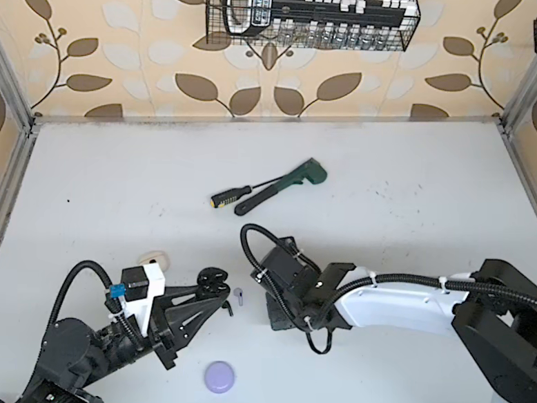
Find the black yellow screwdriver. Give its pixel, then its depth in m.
(221, 198), 1.052 m
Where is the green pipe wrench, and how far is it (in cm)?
(312, 171), 110.9 cm
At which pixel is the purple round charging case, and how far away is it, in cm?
(219, 375), 84.7 cm
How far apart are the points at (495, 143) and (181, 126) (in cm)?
74.3
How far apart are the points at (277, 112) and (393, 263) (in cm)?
46.5
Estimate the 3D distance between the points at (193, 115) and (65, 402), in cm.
76.1
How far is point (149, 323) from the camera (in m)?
0.625
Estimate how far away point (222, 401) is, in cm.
82.8
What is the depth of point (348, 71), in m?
1.155
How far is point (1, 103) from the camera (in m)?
1.176
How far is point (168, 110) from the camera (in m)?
1.245
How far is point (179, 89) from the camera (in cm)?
119.5
